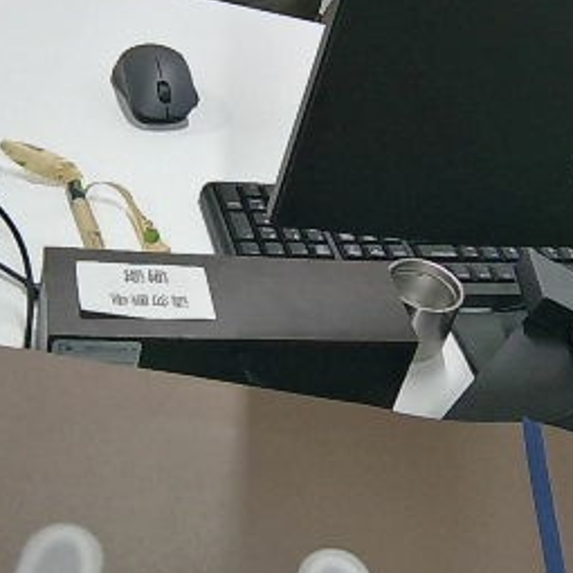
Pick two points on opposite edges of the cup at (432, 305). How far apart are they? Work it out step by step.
True size ≈ 6.3 cm
Opposite edges: (419, 258), (443, 343)
Size in pixels = √((443 − 419)² + (343 − 258)²) = 88 px
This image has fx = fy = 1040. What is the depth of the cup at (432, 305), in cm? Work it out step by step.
Depth = focal length × true size / size in pixels = 1040 × 6.3 / 88 = 74.5 cm
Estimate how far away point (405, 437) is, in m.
0.528
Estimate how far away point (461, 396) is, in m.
0.659
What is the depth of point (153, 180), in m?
0.836
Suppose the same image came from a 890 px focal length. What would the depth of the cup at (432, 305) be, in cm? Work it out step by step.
Depth = focal length × true size / size in pixels = 890 × 6.3 / 88 = 63.7 cm
